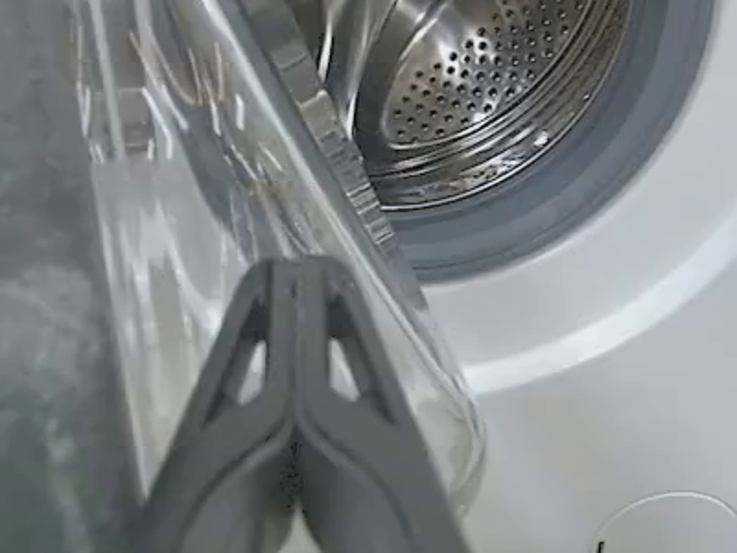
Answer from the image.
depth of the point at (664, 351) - 60 cm
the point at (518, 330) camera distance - 60 cm
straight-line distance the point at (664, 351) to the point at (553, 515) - 15 cm
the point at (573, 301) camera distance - 59 cm
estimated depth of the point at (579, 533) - 67 cm
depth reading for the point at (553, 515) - 66 cm
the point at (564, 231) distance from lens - 57 cm
